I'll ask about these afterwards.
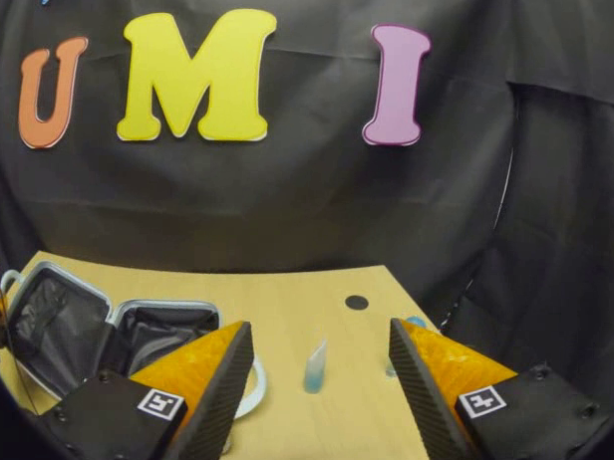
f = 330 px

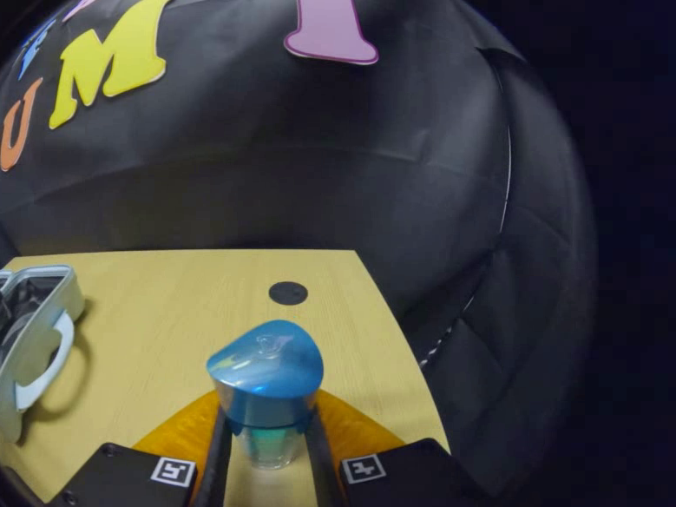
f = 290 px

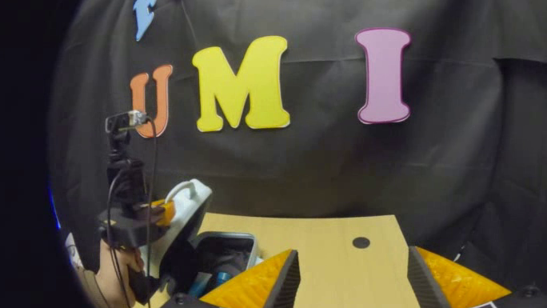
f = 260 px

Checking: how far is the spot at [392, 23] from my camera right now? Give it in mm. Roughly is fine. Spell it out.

four hundred ninety-nine millimetres

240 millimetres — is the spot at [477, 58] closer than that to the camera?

no

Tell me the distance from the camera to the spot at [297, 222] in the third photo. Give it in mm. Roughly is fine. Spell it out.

seven hundred ninety-two millimetres

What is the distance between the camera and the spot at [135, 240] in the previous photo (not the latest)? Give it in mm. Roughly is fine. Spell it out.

three hundred sixty-nine millimetres

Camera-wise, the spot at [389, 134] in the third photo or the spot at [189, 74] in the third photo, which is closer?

the spot at [389, 134] in the third photo

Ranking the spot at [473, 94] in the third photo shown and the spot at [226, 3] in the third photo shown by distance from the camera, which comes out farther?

the spot at [226, 3] in the third photo shown

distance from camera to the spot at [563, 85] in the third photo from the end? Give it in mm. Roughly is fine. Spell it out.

four hundred forty-nine millimetres

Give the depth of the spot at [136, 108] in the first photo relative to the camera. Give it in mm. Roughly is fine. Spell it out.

four hundred eighty-four millimetres

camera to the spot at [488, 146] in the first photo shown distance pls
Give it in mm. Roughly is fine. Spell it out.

six hundred ninety-three millimetres

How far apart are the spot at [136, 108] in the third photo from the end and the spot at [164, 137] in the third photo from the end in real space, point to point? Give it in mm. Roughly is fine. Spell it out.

one hundred five millimetres

